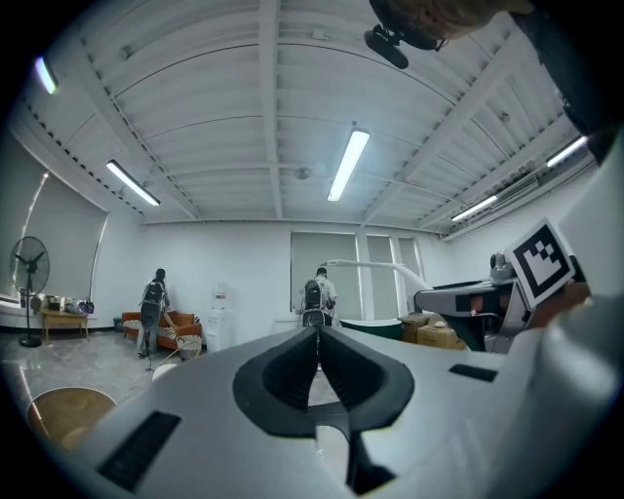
Input: Which sits closer to the camera, point (x=440, y=180) or point (x=320, y=232), in this frame?
Output: Point (x=440, y=180).
Input: Less than 140 centimetres between the lens and point (x=417, y=220)?
Output: No.
Input: Which sits closer to the camera, point (x=222, y=315) or point (x=377, y=222), in this frame?
Output: Point (x=222, y=315).
Input: Give me the range from the camera to point (x=331, y=235).
Output: Approximately 328 centimetres.
Input: Looking at this photo, what's the depth of point (x=316, y=249)?
Output: Approximately 314 centimetres.
